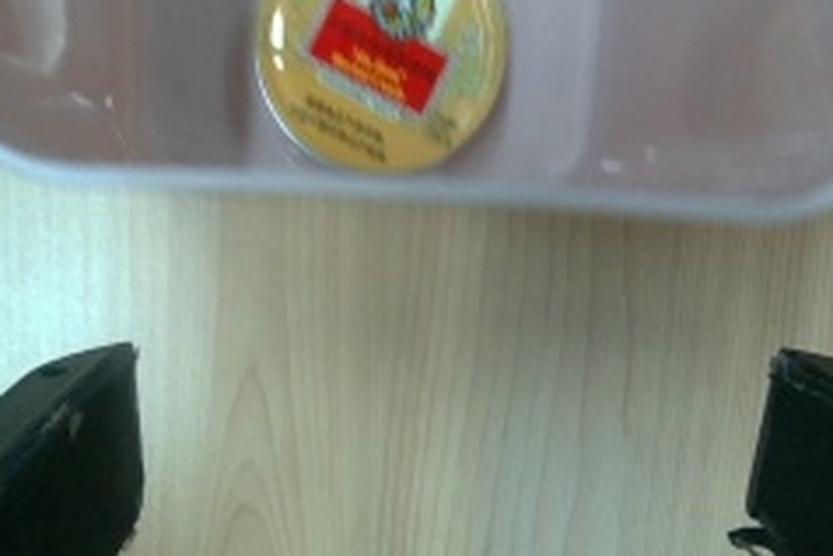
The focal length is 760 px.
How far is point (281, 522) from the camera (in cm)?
25.7
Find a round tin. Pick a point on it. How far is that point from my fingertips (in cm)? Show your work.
Where the fingertips would meet: at (429, 397), depth ≈ 11.2 cm
Round tin: at (379, 19), depth ≈ 21.9 cm
Forward = object depth - fingertip depth = 21.9 - 11.2 = 10.7 cm
Right of the fingertips ≈ -0.6 cm
Down from the fingertips ≈ -10.3 cm
Distance = √(forward² + right² + down²) = √(10.7² + (-0.6)² + (-10.3)²) = 14.9 cm
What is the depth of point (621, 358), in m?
0.26
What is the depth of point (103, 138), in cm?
22.9
